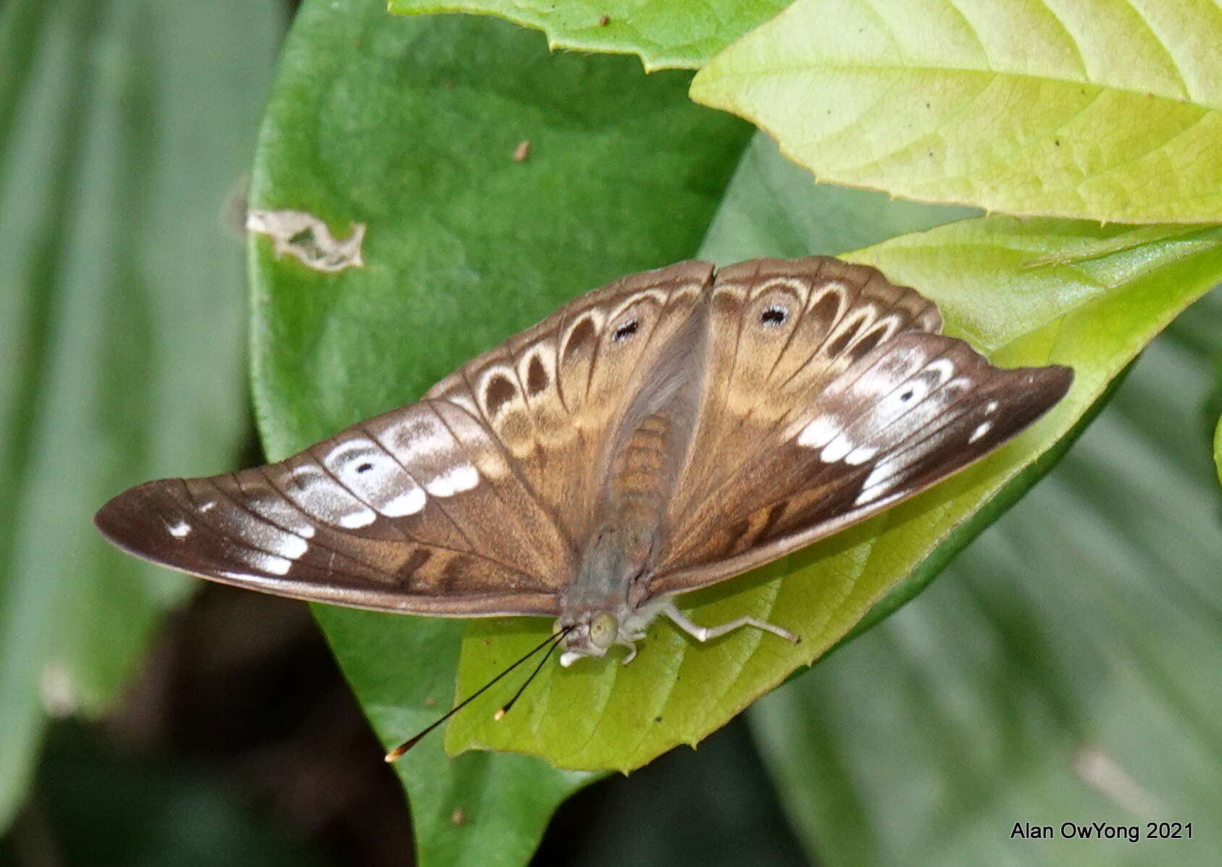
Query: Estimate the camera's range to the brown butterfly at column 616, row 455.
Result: about 0.132 metres
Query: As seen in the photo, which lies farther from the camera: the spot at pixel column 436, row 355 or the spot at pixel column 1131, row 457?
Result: the spot at pixel column 1131, row 457
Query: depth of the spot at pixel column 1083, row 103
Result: about 0.101 metres
